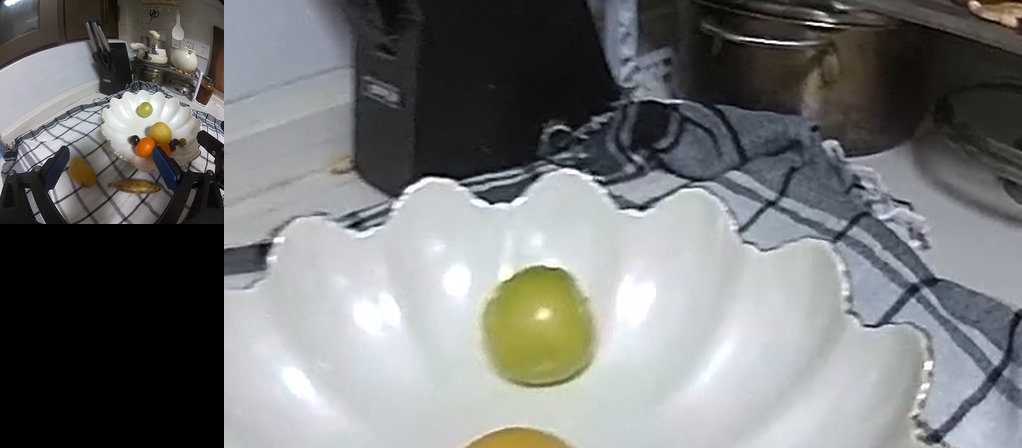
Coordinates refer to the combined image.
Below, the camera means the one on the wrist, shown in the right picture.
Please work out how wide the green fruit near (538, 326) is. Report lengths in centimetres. About 4.6cm across.
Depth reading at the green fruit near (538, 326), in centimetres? Estimated at 33.2cm.
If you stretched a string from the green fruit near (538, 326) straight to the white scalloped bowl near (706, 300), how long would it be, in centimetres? About 7.3cm apart.
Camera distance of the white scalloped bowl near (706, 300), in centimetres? About 35.0cm from the camera.
